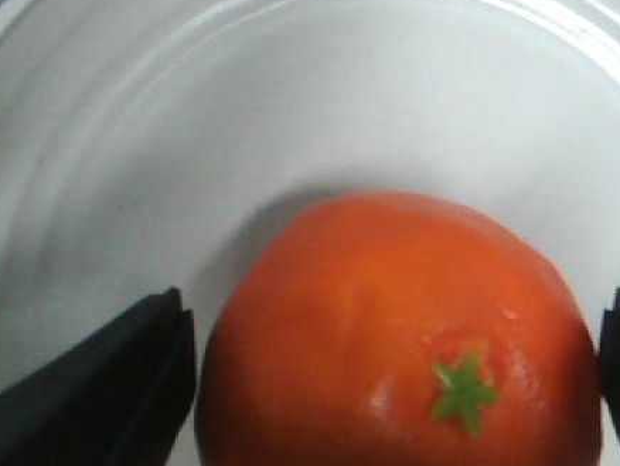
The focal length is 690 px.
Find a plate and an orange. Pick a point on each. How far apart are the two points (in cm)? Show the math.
Plate: pixel (263, 41), depth ≈ 15.7 cm
Orange: pixel (399, 390), depth ≈ 9.6 cm
Gap across the image ≈ 6.7 cm
Depth gap = 15.7 - 9.6 = 6.1 cm
Straight-line distance = √(gap across the image² + depth gap²) = √(6.7² + 6.1²) = 9.1 cm
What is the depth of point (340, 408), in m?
0.095
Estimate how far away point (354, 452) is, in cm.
9.4
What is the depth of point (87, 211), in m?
0.144
